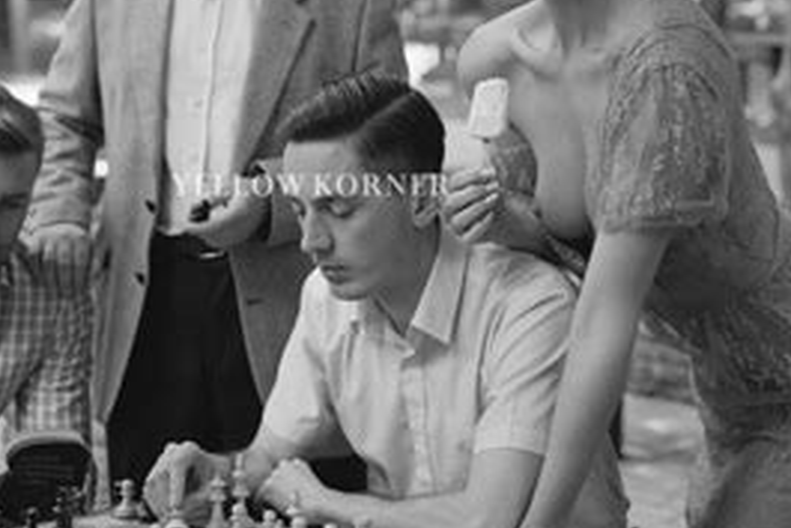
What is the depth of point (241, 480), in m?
2.625
